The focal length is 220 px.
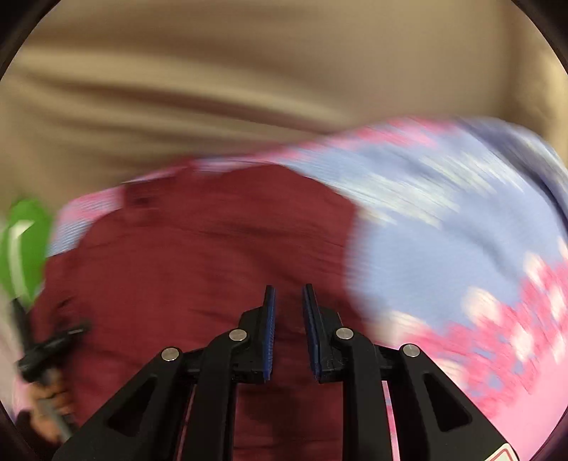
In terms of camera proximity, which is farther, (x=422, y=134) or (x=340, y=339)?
(x=422, y=134)

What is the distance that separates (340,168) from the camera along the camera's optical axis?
235 mm

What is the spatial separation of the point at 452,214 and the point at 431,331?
0.122 m

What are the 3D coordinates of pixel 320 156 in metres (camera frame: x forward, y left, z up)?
(0.247, -0.039, 0.097)

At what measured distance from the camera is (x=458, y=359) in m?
0.122

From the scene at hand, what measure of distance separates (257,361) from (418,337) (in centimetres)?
14.4

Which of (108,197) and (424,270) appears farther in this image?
(108,197)

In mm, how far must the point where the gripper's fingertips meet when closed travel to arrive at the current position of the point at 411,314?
106

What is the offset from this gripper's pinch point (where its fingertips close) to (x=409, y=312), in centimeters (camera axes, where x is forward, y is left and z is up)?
(2.4, -9.9, -2.5)

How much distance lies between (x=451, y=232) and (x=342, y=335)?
17.7 cm

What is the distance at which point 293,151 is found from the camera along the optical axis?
0.255 m

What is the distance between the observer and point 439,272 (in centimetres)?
16.1

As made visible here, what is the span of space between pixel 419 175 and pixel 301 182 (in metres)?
0.137

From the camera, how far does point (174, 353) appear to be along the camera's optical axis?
63 millimetres

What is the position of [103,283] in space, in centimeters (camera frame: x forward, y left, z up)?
(19.9, 23.4, -5.7)

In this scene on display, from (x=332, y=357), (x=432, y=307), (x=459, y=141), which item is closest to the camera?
(x=332, y=357)

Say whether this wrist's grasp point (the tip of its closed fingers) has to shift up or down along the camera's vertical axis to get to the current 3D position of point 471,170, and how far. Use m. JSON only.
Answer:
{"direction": "up", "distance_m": 0.122}

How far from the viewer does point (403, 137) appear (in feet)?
0.783

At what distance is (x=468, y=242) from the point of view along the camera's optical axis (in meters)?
0.163

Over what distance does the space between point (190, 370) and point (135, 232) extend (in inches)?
9.17

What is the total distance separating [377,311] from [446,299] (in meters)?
0.067

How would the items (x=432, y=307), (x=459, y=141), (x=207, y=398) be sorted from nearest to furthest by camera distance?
(x=207, y=398) → (x=432, y=307) → (x=459, y=141)

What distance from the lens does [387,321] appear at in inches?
6.04

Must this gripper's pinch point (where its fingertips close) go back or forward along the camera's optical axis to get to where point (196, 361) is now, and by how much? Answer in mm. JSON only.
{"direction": "back", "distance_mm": 64}

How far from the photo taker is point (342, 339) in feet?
0.239

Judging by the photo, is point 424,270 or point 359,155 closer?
point 424,270

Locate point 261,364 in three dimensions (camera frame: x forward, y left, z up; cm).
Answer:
(6.5, 0.9, -4.3)
